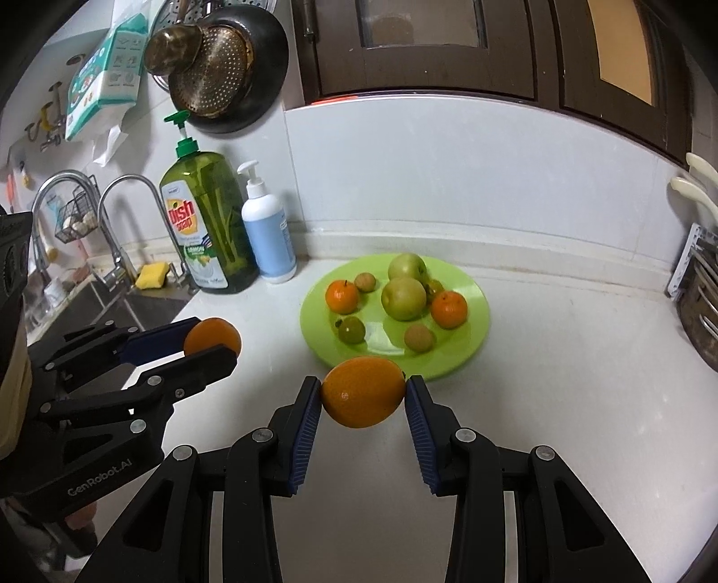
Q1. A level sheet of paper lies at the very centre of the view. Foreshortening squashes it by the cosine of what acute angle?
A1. 53°.

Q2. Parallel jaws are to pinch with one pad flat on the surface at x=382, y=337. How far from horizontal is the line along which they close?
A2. 89°.

